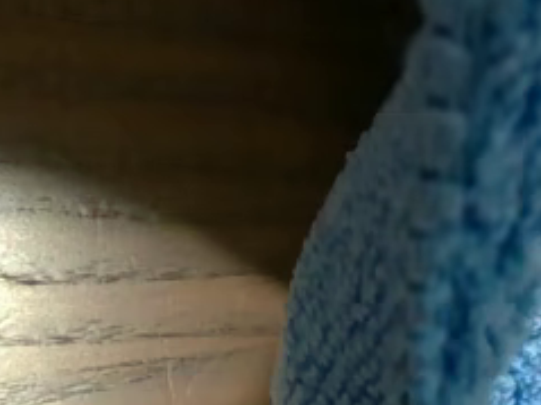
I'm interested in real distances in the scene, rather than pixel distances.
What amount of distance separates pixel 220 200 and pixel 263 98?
0.55 inches

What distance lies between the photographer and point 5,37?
72 mm

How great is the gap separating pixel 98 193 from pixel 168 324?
0.93 inches

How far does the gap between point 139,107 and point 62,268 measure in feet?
0.072

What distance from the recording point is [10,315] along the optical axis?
9.0 centimetres

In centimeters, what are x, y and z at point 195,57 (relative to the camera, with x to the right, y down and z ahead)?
(-0.7, -1.5, 7.9)

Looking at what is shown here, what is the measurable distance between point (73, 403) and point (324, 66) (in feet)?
0.186

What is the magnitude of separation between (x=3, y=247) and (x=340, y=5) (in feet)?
0.147

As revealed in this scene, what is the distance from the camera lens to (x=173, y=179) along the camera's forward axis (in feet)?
0.284

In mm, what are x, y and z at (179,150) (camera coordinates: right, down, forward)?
(-10, -6, 85)

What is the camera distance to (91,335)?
0.096 m

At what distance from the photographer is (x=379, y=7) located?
82mm

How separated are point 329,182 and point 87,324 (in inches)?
1.38

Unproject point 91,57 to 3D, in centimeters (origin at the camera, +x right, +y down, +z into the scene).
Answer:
(-1.7, -1.4, 7.5)

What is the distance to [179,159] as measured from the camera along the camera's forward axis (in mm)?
85

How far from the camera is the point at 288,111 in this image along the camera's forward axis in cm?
8.6

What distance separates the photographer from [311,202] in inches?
3.76

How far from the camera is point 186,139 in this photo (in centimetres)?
8.4
